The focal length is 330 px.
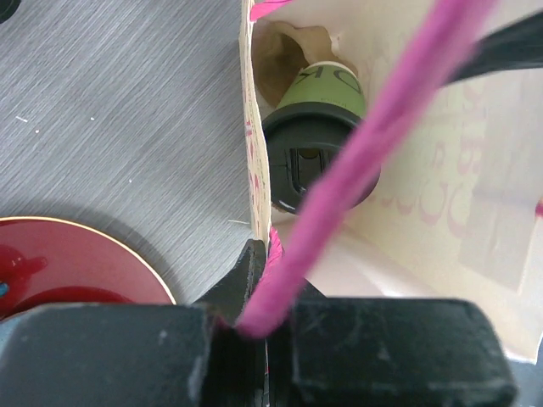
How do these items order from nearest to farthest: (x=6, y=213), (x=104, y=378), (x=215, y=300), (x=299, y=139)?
(x=104, y=378) → (x=215, y=300) → (x=299, y=139) → (x=6, y=213)

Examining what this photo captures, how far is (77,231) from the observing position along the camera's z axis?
1.121 ft

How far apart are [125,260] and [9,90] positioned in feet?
0.667

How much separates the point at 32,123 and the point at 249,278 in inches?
13.77

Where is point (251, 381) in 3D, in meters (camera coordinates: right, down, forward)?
(-0.004, 0.036, 0.069)

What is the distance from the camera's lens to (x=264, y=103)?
0.351m

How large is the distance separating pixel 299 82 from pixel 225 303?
214 millimetres

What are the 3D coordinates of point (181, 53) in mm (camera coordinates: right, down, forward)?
(-93, -157, 342)

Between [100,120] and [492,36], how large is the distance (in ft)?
1.161

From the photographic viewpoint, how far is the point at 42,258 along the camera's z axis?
352mm

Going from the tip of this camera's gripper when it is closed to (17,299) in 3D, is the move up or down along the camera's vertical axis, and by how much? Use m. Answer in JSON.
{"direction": "down", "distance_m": 0.084}

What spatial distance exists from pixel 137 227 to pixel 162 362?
1.195 ft

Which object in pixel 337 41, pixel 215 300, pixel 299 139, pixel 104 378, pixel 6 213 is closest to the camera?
pixel 104 378

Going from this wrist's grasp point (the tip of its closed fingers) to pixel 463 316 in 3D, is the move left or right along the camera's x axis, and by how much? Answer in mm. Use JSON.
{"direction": "right", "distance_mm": 23}

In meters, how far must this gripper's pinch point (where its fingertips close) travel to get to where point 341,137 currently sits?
0.089

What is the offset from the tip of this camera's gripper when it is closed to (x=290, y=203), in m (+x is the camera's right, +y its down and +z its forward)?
(0.016, -0.019, 0.078)

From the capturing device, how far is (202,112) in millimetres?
355

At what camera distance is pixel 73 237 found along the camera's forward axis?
0.347 meters

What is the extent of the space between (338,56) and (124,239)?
29.6cm

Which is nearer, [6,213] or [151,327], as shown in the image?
[151,327]

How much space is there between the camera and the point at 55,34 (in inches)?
12.72

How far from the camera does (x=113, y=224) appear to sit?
14.28 inches

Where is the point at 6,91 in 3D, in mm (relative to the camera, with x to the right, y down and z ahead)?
(-263, -112, 326)

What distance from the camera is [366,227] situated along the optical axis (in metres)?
0.286

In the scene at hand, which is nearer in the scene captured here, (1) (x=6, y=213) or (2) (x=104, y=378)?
(2) (x=104, y=378)

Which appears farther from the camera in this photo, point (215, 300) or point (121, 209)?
point (121, 209)

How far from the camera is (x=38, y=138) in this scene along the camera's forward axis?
0.337 metres
